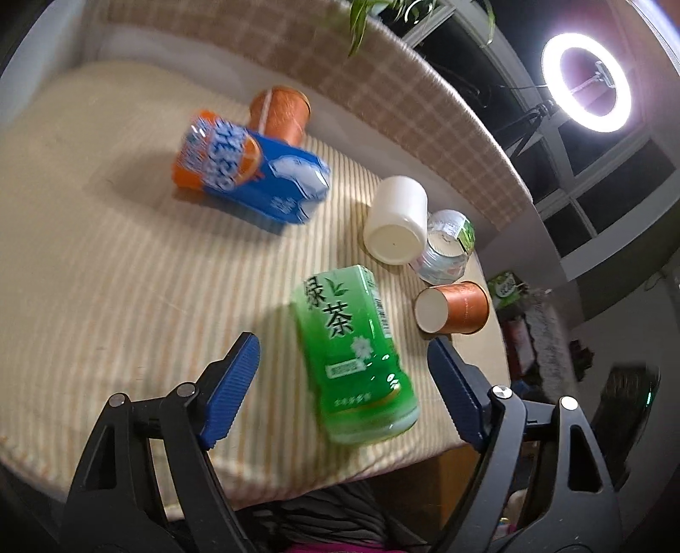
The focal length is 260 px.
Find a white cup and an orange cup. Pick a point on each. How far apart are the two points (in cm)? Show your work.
White cup: at (395, 229), depth ≈ 26.4 cm
Orange cup: at (457, 308), depth ≈ 26.8 cm
Difference in the image plane ≈ 11.1 cm
Depth difference = 26.8 − 26.4 = 0.4 cm
Total distance = √(difference in the image plane² + depth difference²) = √(11.1² + 0.4²) = 11.1 cm
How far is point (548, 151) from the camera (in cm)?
113.5
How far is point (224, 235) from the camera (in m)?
0.195
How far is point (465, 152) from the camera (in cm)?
39.8
